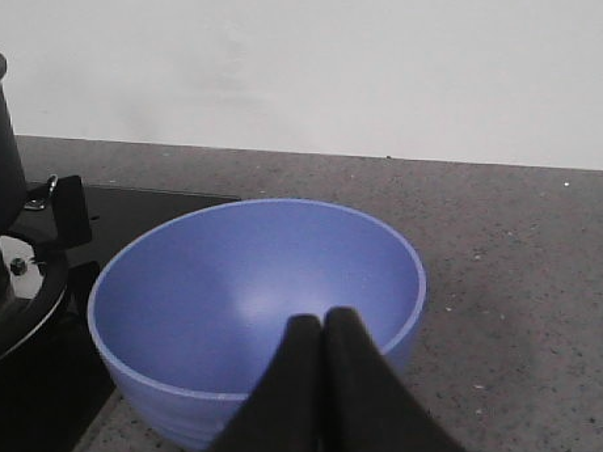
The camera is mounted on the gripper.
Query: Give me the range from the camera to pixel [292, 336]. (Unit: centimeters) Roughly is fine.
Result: 10
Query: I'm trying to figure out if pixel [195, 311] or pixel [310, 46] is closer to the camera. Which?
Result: pixel [195, 311]
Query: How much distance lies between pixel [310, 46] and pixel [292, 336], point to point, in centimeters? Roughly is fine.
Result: 47
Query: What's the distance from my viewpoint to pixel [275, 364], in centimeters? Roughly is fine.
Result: 9
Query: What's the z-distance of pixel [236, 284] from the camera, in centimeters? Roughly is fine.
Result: 35
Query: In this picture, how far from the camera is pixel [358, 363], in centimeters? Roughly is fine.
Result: 9
